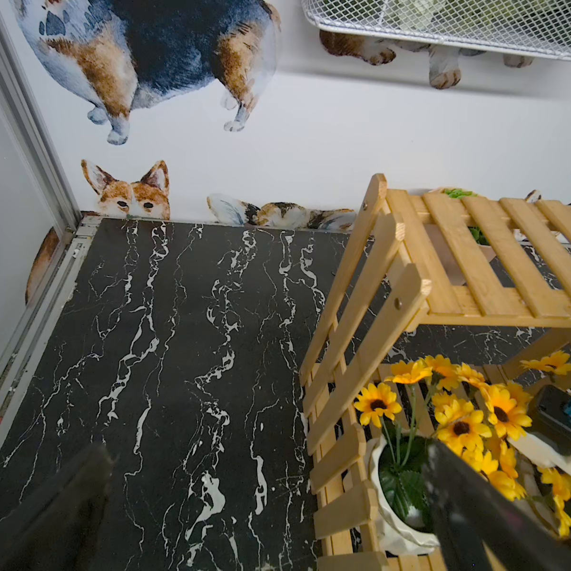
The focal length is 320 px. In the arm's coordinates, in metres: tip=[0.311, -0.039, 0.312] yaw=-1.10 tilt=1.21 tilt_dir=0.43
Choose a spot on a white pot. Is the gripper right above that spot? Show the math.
White pot: at (403, 540)
Spot straight below the gripper: (232, 550)
Gap right in the picture ≈ 0.133 m
Gap up in the picture ≈ 0.001 m
Picture right, in the arm's axes = (cos(yaw), sin(yaw)) = (cos(-1.10), sin(-1.10)) = (0.454, -0.891)
Picture up, in the arm's axes = (-sin(yaw), cos(yaw)) = (0.891, 0.454)
Move = gap right × picture right + gap up × picture up = 0.133 × (0.454, -0.891) + 0.001 × (0.891, 0.454) = (0.061, -0.118) m
Target = tip + move = (0.311, -0.039) + (0.061, -0.118) = (0.372, -0.157) m
Distance to move = √(0.061² + (-0.118)²) = 0.133 m
Lined up (within 0.02 m)? 0.133 ≥ 0.02, so no
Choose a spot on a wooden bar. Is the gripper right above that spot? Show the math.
Wooden bar: at (482, 280)
Spot straight below the gripper: (232, 550)
Gap right in the picture ≈ 0.122 m
Gap up in the picture ≈ 0.092 m
Picture right, in the arm's axes = (cos(yaw), sin(yaw)) = (cos(-1.10), sin(-1.10)) = (0.454, -0.891)
Picture up, in the arm's axes = (-sin(yaw), cos(yaw)) = (0.891, 0.454)
Move = gap right × picture right + gap up × picture up = 0.122 × (0.454, -0.891) + 0.092 × (0.891, 0.454) = (0.137, -0.067) m
Target = tip + move = (0.311, -0.039) + (0.137, -0.067) = (0.448, -0.106) m
Distance to move = √(0.137² + (-0.067)²) = 0.153 m
Lined up (within 0.02 m)? 0.153 ≥ 0.02, so no
